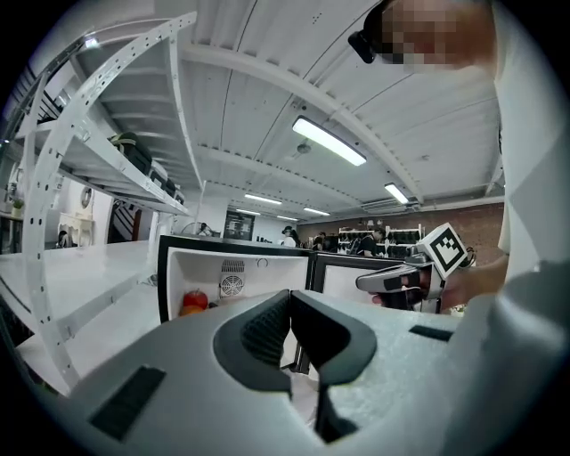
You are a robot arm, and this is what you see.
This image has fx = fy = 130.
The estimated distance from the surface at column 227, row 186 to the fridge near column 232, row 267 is 174.1 in.
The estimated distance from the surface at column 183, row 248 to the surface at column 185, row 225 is 194.1 in.
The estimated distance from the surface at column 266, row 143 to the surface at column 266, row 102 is 33.6 in.
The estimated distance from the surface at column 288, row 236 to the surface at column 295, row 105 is 82.5 in.
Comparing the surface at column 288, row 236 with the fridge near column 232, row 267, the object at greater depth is the surface at column 288, row 236.
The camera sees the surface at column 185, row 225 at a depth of 156.3 in.
